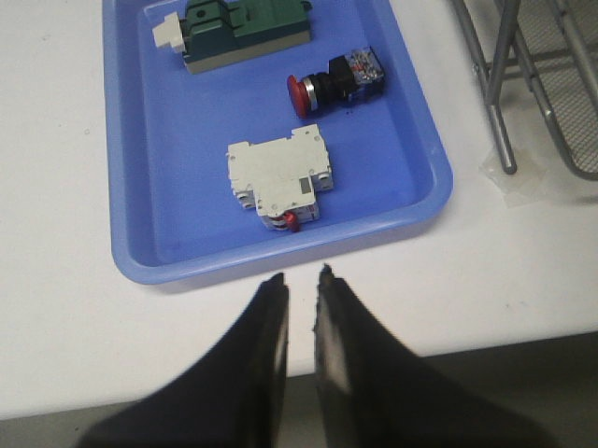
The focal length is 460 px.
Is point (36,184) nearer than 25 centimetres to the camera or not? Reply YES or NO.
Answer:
NO
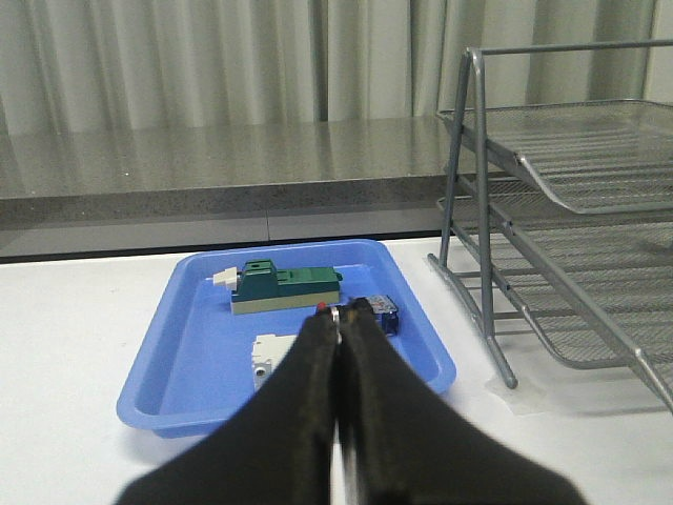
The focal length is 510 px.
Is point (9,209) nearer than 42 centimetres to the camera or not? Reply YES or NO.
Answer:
NO
